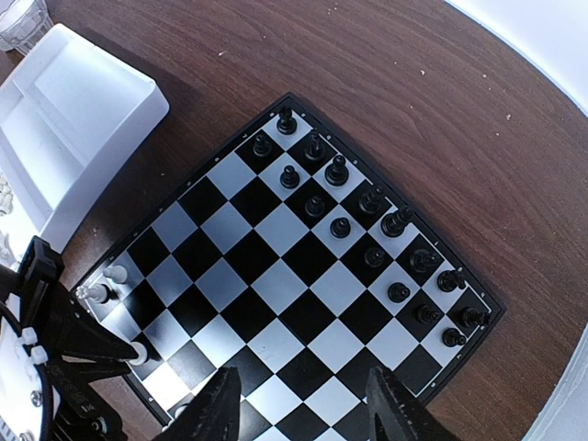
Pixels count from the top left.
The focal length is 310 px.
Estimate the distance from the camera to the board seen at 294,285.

9.1 inches

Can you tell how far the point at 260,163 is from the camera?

10.1 inches

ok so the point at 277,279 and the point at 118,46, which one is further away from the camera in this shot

the point at 118,46

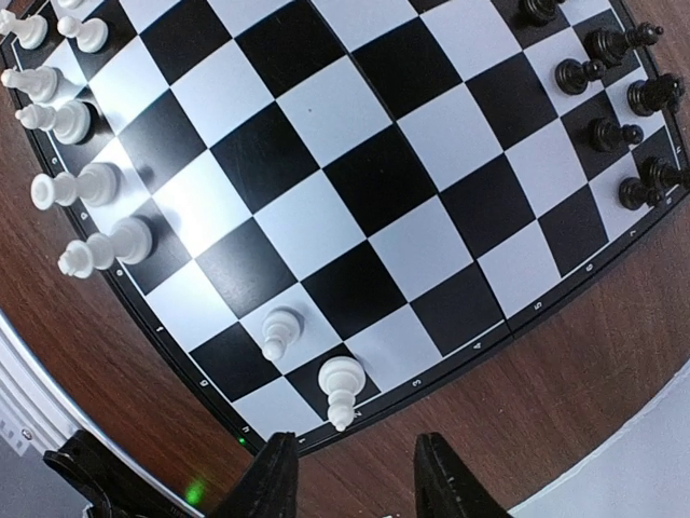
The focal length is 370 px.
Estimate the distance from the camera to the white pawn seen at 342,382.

5.6 inches

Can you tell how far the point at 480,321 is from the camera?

5.9 inches

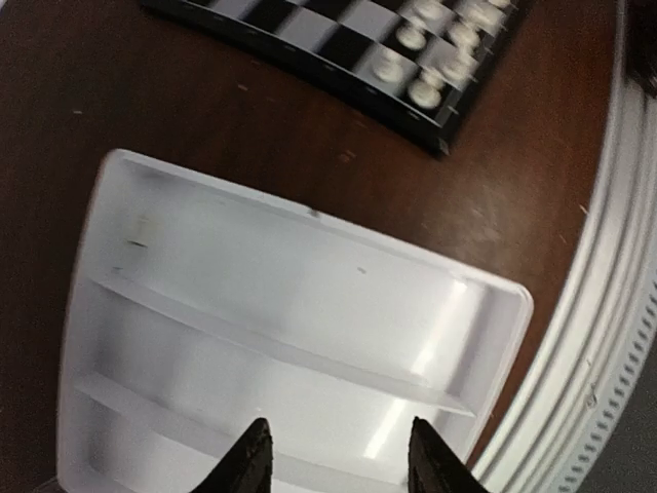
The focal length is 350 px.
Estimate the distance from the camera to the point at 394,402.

8.4 inches

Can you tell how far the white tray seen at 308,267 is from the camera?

8.5 inches

